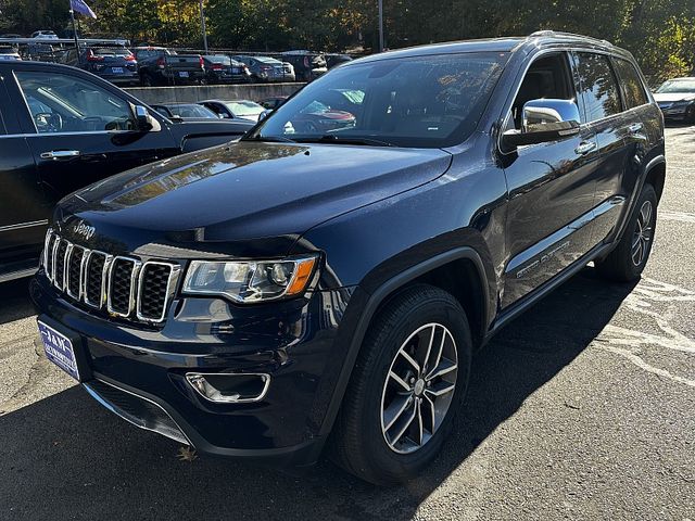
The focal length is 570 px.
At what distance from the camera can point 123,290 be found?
6.74 ft

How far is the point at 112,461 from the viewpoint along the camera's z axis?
260cm

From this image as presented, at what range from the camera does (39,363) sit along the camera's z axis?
11.7 feet

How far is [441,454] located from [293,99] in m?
2.42

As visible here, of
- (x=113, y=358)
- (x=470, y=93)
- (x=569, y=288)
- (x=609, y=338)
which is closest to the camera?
(x=113, y=358)

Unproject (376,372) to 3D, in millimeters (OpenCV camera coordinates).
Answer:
(105, 411, 2088)

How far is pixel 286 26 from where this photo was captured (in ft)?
150

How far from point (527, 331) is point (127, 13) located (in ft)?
163

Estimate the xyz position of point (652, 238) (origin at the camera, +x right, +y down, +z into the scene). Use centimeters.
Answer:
(264, -19, 496)

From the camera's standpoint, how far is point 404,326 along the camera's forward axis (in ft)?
7.13

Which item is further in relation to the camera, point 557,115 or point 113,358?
point 557,115

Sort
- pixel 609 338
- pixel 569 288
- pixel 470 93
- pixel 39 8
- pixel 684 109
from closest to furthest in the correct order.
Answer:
pixel 470 93 < pixel 609 338 < pixel 569 288 < pixel 684 109 < pixel 39 8

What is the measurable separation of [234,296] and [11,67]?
3670 mm

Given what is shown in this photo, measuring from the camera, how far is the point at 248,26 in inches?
1809

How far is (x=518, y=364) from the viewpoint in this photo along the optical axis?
3.43 meters

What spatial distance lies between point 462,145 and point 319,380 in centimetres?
132

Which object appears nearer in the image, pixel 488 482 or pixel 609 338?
pixel 488 482

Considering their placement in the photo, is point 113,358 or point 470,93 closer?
point 113,358

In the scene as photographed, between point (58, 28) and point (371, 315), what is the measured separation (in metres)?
66.2

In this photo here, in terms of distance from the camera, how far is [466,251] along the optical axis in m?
2.44

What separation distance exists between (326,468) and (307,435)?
2.17 ft

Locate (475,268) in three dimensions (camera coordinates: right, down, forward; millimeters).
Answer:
(573, 37, 2564)

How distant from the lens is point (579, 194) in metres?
3.44
